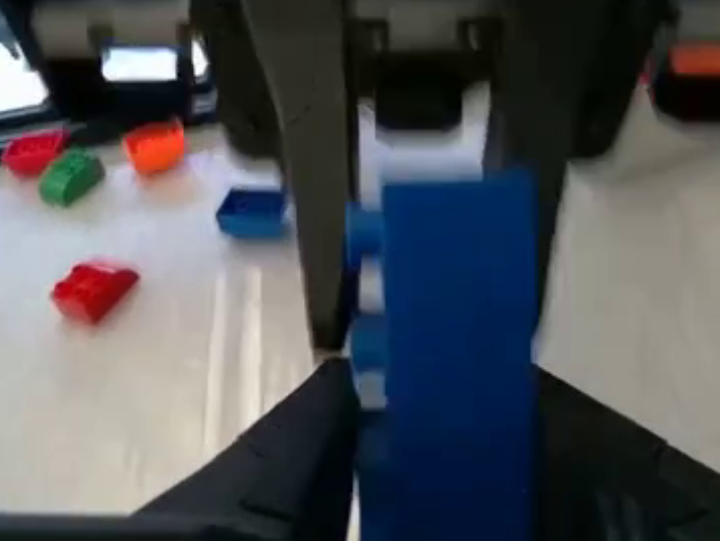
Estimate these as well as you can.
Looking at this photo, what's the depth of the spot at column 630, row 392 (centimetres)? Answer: 33.0 cm
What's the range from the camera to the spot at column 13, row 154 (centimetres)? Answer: 55.6 cm
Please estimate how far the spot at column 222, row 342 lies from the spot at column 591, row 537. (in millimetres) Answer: 341 mm
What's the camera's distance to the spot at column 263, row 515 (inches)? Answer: 2.3 in
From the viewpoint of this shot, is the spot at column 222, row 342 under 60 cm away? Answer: Yes
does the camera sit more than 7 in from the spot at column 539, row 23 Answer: No
